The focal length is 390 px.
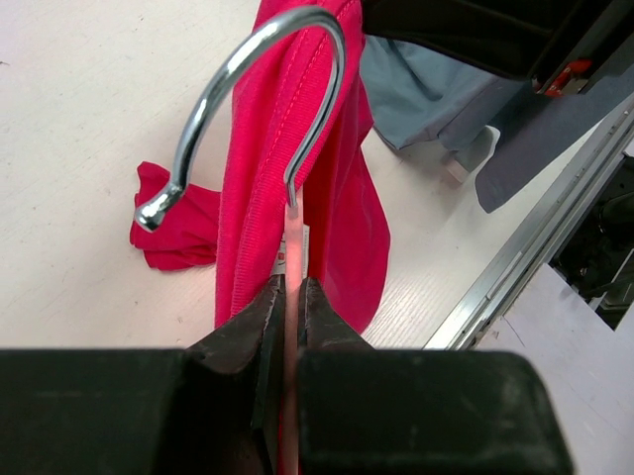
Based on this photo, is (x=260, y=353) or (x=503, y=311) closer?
(x=260, y=353)

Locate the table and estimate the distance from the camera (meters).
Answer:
[79, 99], 0.412 meters

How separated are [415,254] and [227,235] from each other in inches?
12.73

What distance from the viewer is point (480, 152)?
1.496 ft

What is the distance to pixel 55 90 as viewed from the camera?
0.409m

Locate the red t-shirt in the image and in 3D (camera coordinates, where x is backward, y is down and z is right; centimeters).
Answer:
(260, 169), at (-14.4, -2.6, -1.8)

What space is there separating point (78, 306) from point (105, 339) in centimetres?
4.2

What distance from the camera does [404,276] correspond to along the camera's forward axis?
1.413ft

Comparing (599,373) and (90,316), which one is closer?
(90,316)

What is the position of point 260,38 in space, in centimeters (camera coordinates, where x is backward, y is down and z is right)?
(-7.9, -4.1, -1.0)

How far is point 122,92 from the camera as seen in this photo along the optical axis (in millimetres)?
421

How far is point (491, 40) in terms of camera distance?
0.158 metres

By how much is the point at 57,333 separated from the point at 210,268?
0.152 meters

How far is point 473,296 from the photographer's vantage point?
440 mm

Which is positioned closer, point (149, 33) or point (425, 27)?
point (425, 27)

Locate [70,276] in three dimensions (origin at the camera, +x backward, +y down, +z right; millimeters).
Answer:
(-374, 34, -232)

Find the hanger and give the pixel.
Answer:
(293, 242)

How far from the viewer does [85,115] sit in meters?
0.409

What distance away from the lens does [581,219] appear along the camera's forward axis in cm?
48.3

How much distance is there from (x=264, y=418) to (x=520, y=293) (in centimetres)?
44.7
